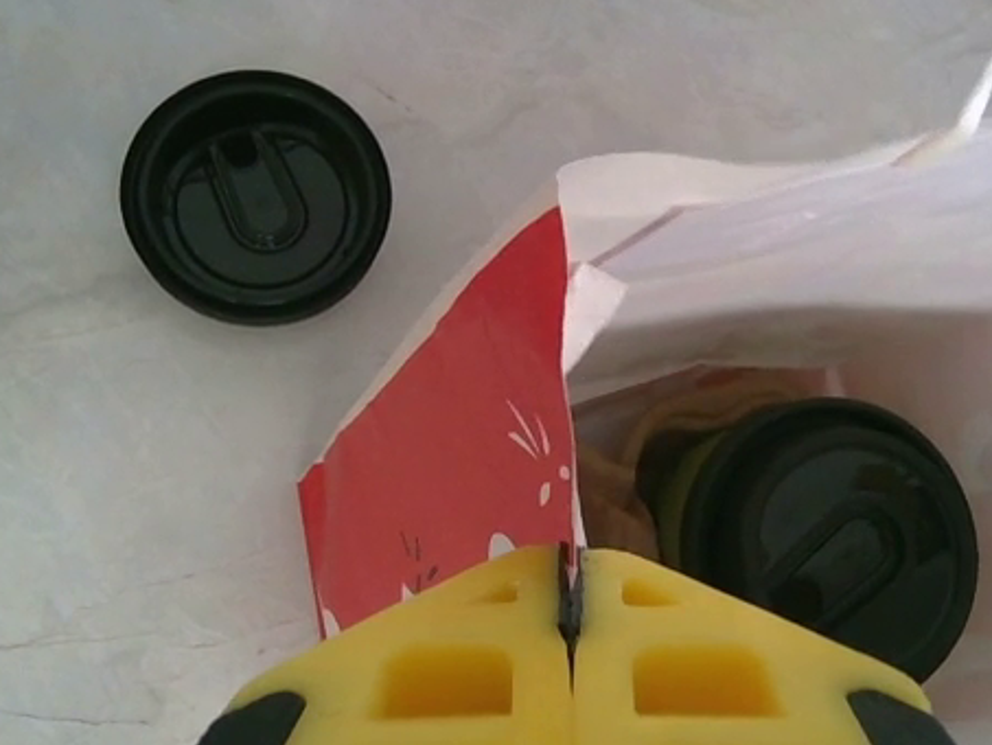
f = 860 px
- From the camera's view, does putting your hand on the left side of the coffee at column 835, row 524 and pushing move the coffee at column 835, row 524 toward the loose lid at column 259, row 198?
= no
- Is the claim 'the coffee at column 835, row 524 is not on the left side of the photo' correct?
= yes
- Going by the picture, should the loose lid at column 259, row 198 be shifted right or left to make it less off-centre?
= right
